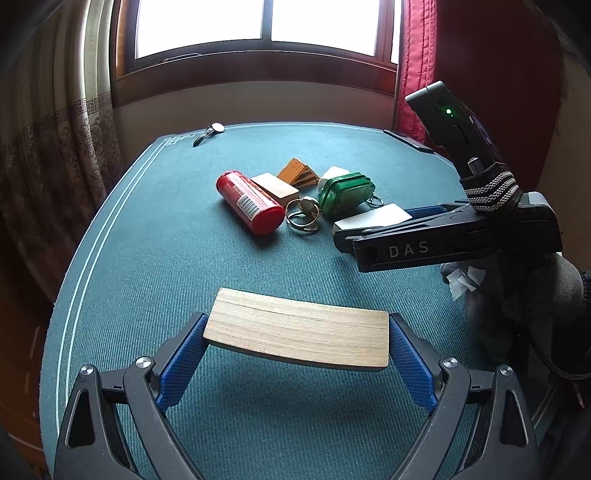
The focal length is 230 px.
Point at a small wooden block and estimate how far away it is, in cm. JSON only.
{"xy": [296, 174], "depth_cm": 25.6}
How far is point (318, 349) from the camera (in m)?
0.09
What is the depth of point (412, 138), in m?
0.62
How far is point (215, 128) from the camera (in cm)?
44.1
